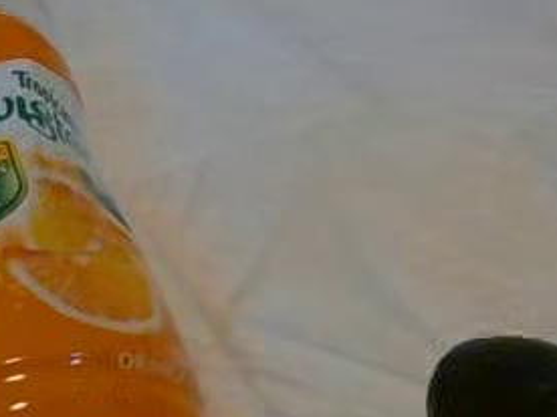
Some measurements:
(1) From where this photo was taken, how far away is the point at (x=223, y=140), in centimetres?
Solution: 21.0 centimetres.
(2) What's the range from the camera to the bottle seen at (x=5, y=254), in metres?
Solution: 0.118 metres.
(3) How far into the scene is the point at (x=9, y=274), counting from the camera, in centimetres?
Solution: 11.5 centimetres.
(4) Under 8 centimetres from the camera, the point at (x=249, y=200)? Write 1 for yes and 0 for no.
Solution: 0
